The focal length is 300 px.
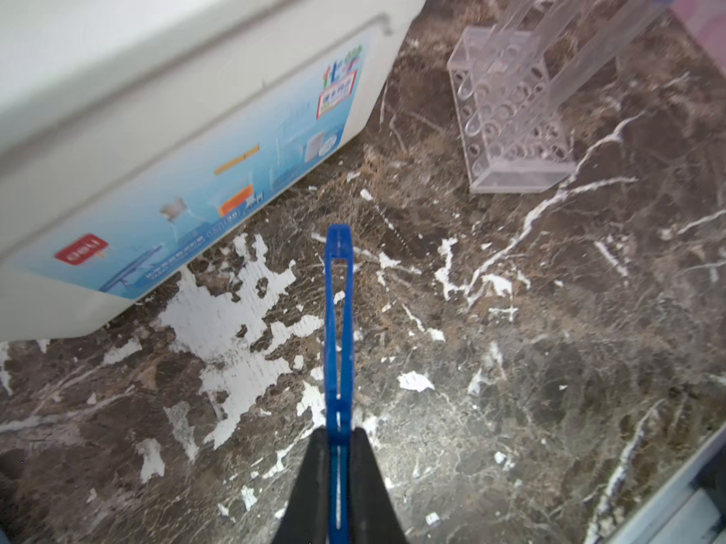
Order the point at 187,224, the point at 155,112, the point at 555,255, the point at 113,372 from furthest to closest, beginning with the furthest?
the point at 555,255 → the point at 113,372 → the point at 187,224 → the point at 155,112

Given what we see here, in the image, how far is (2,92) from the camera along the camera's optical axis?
0.178 ft

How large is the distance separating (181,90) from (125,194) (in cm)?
4.7

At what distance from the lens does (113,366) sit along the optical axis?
0.189m

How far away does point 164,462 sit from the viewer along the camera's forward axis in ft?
0.604

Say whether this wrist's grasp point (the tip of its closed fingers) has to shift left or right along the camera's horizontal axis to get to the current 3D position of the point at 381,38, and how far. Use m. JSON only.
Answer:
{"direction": "right", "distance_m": 0.018}

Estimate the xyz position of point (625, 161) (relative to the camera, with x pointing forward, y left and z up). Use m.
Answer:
(0.333, -0.262, 0.105)

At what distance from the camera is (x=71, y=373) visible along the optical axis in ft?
0.600

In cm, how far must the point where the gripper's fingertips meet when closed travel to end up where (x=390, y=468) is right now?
14.7

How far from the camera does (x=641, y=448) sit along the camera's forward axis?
262 mm

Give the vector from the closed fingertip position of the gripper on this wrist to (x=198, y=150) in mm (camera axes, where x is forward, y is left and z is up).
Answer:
(26, 58, 98)

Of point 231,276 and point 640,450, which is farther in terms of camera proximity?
point 640,450

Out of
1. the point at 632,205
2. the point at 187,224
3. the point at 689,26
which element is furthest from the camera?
the point at 689,26

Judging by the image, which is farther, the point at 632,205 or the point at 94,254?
the point at 632,205

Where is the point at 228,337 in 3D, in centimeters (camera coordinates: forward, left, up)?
(21.0, 9.7, -4.4)

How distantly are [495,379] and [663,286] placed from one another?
0.193 metres

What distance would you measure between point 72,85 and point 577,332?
0.335 metres

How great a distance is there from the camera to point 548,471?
0.788ft

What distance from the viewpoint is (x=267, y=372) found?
0.211 metres

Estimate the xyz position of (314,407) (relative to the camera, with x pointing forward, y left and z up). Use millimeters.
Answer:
(212, 35, -89)

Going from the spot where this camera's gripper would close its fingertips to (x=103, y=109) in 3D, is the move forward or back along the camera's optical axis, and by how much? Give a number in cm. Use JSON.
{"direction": "back", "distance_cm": 1.9}

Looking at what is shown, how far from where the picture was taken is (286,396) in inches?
8.26

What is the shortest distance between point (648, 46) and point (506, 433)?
445mm

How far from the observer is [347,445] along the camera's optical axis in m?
0.088

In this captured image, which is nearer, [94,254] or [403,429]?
[94,254]

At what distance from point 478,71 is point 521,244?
147mm

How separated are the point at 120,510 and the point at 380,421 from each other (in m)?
0.170
